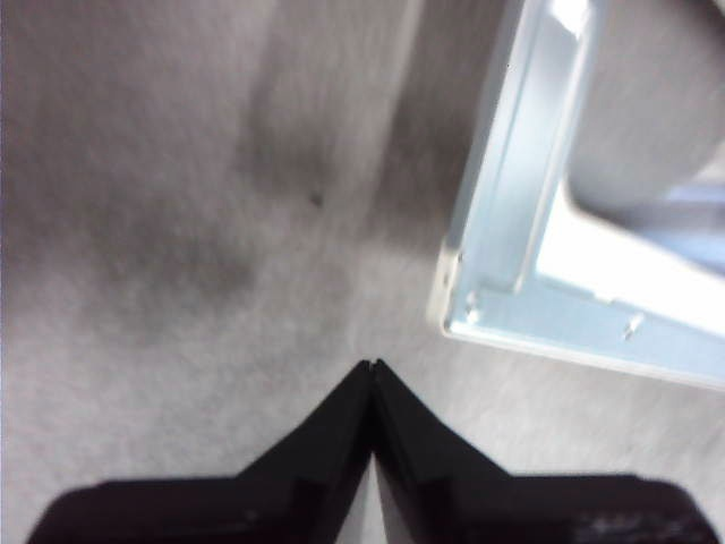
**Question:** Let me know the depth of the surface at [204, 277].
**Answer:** The depth is 13.7 cm.

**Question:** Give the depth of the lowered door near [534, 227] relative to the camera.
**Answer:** That's 13.5 cm.

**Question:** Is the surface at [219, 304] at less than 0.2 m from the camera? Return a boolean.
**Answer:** True

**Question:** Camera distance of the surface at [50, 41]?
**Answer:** Roughly 11.0 cm from the viewpoint.

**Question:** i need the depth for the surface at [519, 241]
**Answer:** Depth: 13.3 cm.

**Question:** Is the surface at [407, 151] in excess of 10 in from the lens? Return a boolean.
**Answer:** False

